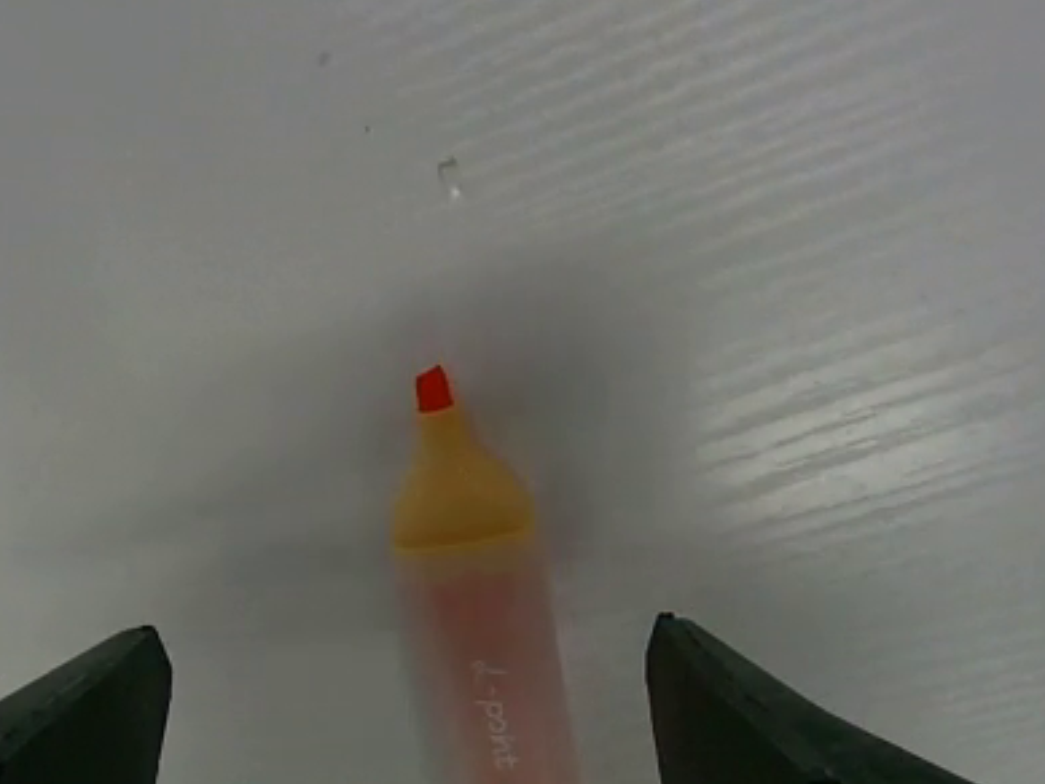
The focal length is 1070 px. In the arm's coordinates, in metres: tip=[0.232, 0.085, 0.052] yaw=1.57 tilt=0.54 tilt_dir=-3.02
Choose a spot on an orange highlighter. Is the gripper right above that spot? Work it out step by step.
Orange highlighter: at (471, 562)
Spot straight below the gripper: (422, 578)
Gap right in the image: about 0.008 m
Gap up in the image: about 0.003 m
Image right, in the arm's axes = (cos(yaw), sin(yaw)) = (cos(1.57), sin(1.57)) = (0.001, 1.000)
Image up, in the arm's axes = (-sin(yaw), cos(yaw)) = (-1.000, 0.001)
Move = gap right * image right + gap up * image up = 0.008 * (0.001, 1.000) + 0.003 * (-1.000, 0.001) = (-0.003, 0.008) m
Goal = tip + move = (0.232, 0.085) + (-0.003, 0.008) = (0.229, 0.093) m
Distance to move = sqrt((-0.003)^2 + 0.008^2) = 0.009 m
Lined up (within 0.02 m)? 0.009 < 0.02, so yes
